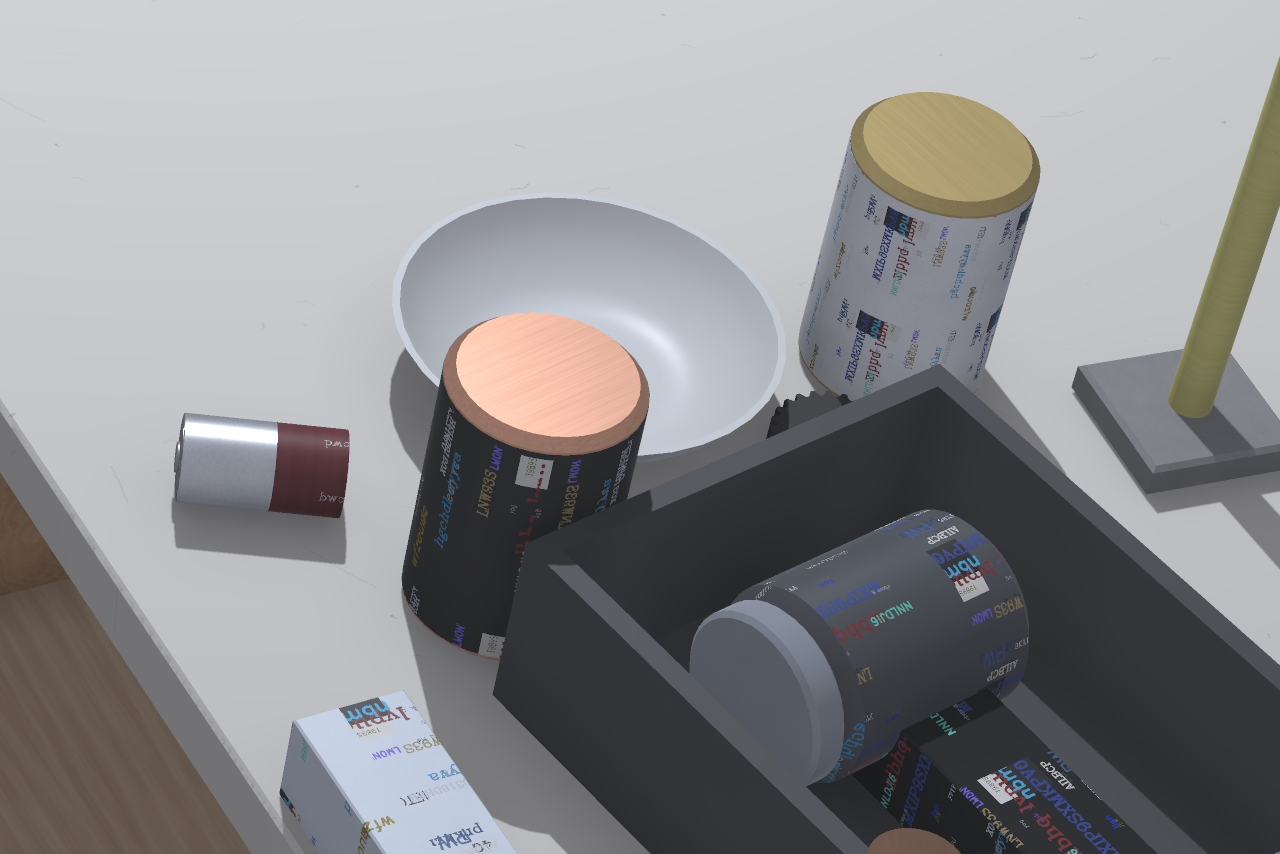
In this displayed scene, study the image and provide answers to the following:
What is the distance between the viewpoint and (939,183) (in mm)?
1884

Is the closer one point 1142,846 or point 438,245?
point 1142,846

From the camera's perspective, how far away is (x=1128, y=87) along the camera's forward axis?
2140 millimetres

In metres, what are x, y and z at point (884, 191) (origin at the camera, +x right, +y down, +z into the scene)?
(0.092, -0.089, 1.882)

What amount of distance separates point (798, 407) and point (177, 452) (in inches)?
9.88

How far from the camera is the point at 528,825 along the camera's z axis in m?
1.749

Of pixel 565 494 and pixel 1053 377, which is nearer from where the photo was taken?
pixel 565 494

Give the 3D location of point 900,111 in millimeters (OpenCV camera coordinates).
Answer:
(100, -121, 1914)

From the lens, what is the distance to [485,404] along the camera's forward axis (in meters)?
1.744

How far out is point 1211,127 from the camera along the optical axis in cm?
212.9

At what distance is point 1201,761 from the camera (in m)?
1.804

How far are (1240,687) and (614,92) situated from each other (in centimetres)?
44.0

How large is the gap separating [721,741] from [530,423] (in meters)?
0.135

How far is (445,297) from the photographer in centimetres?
193.3

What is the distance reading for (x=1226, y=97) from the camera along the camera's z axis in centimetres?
214.8

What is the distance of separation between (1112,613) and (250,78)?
450mm

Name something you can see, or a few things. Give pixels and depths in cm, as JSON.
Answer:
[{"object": "jar", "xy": [866, 643], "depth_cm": 174.3}]
